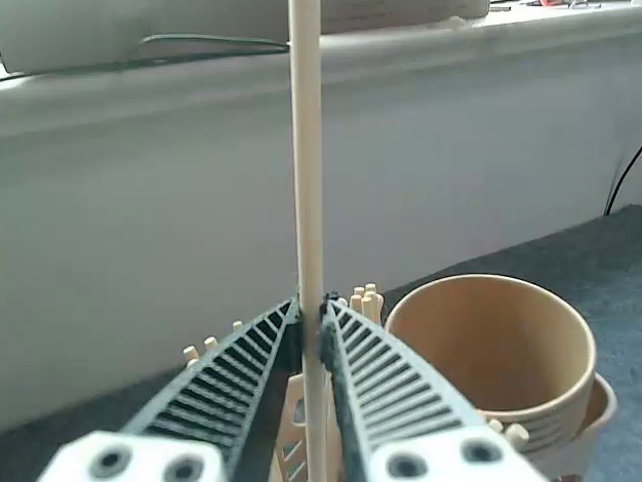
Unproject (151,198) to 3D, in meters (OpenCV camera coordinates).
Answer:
(-0.134, -0.034, 0.365)

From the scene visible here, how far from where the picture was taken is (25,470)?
357mm

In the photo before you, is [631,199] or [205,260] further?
[631,199]

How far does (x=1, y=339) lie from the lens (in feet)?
1.18

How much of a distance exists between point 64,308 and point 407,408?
0.36 m

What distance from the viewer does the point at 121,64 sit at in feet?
0.97

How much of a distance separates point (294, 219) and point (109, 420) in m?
0.23

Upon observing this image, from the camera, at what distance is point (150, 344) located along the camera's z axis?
0.42m

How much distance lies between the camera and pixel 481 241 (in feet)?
1.79

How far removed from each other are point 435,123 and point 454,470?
0.41 meters

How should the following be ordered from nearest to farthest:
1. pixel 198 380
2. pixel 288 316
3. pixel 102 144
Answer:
pixel 198 380 → pixel 288 316 → pixel 102 144

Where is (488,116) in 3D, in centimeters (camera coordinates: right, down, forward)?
(16.7, -12.4, 46.3)

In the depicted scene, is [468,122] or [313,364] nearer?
[313,364]

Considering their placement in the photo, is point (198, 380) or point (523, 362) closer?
point (198, 380)

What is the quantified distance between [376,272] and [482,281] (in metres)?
0.29

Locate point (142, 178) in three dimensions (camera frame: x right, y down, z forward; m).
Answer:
(-0.137, -0.048, 0.356)

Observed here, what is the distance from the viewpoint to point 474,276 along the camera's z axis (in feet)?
0.67

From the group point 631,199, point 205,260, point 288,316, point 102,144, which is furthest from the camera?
point 631,199

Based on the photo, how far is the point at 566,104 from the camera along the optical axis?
0.50 m

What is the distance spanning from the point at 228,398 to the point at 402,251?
16.55 inches

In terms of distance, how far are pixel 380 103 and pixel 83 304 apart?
0.30m

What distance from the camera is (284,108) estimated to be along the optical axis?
37.7cm

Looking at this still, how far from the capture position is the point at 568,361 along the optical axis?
179 mm
